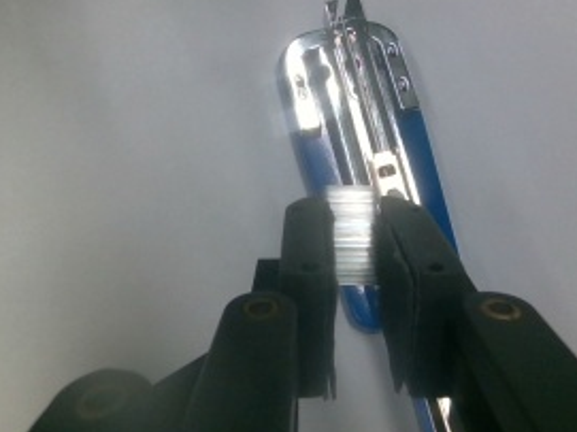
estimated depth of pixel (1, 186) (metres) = 0.209
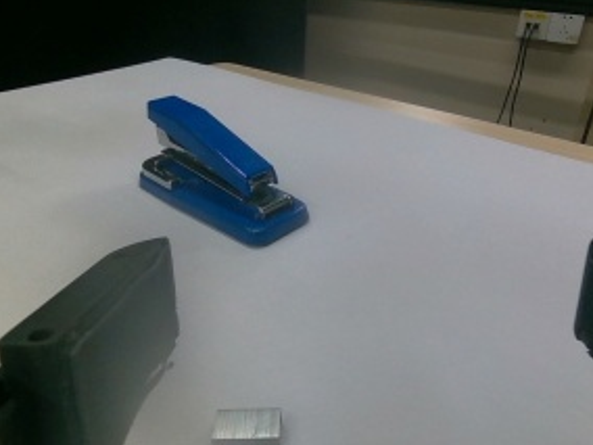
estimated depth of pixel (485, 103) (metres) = 1.422
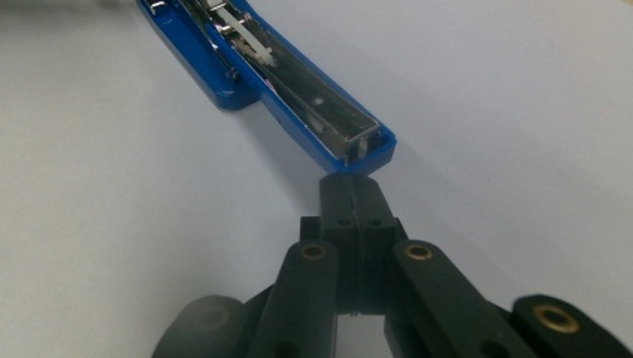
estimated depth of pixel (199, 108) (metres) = 0.173
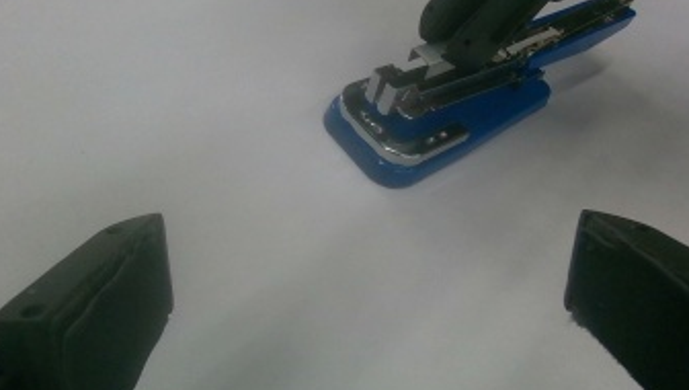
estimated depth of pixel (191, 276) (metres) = 0.160
